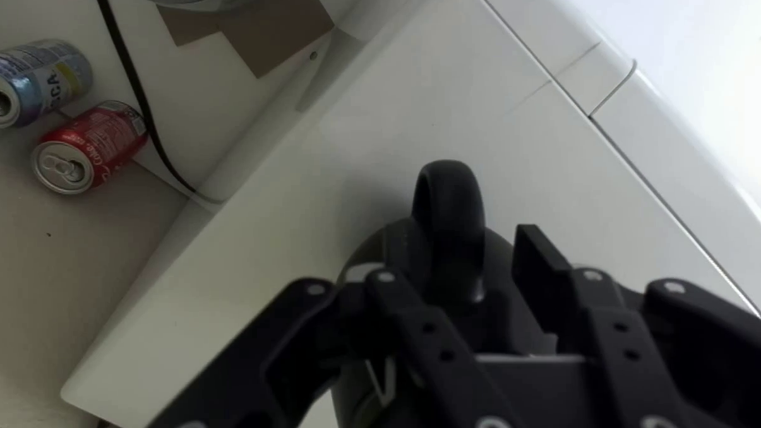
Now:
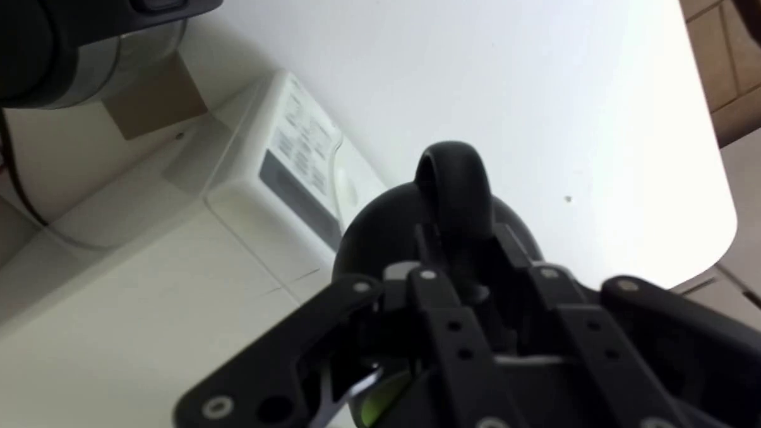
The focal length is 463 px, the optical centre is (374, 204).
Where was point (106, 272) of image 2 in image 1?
[341, 93]
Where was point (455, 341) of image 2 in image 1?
on the gripper
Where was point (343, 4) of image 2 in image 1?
out of view
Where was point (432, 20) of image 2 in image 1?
out of view
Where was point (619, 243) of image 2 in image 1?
out of view
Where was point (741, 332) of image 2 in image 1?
on the gripper
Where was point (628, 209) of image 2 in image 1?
out of view
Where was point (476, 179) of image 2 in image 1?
moved
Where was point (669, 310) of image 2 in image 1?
on the gripper
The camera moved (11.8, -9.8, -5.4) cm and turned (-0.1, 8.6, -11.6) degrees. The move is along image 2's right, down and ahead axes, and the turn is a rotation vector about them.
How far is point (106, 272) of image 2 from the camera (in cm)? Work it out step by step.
Same point in image 1: (341, 93)
Lens distortion: small
Without the rotation = (341, 93) rotated by (0.1, -8.6, 11.6) degrees = (294, 79)
Shift in y = 79 − 272 = -193 px
Pixels from centre = 79 − 204 = -125 px
Depth = (focal length × move down − pixels from centre × move ahead) ÷ shift = (463 × (-9.8) − (-125) × (-5.4)) ÷ (-193) = (-4537.4 − 675) ÷ (-193) = -5212.4 ÷ (-193) = 27.0 cm
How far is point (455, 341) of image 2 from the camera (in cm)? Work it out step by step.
Same point in image 1: it moves with the camera, so can't triangulate
Estimated depth ≈ 9.2 cm
